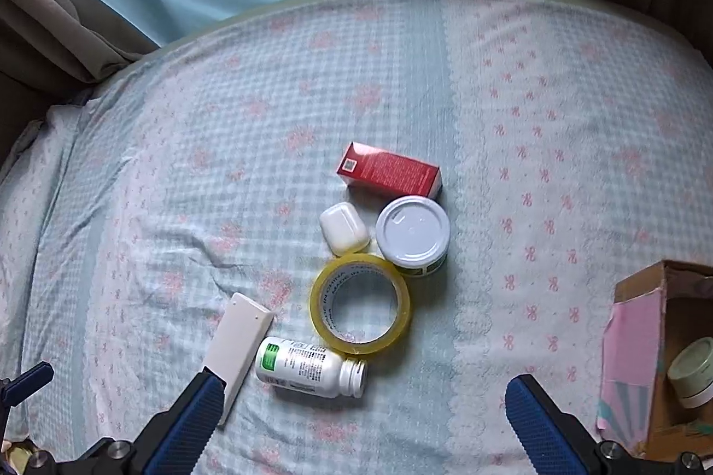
Toward the white bottle, does the cardboard box at 381,171 need to move up or down in the image?
[1] down
[2] up
[1] down
Is the white bottle narrow enough to grasp if the fingers open to 2 centimetres?
[1] Yes
[2] No
[2] No
